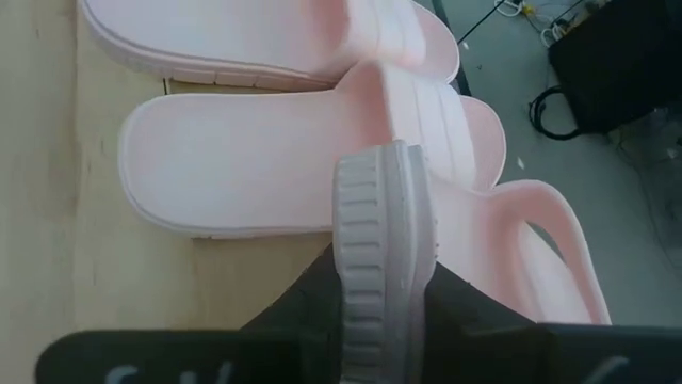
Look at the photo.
Question: please estimate depth for the spot at pixel x=616, y=116
Answer: 178.9 cm

Question: Depth-wise, which is further back, the spot at pixel x=606, y=240 or the spot at pixel x=311, y=355?
Answer: the spot at pixel x=606, y=240

Question: Tell me the distance from the camera to the spot at pixel x=110, y=328.
Answer: 28.2 cm

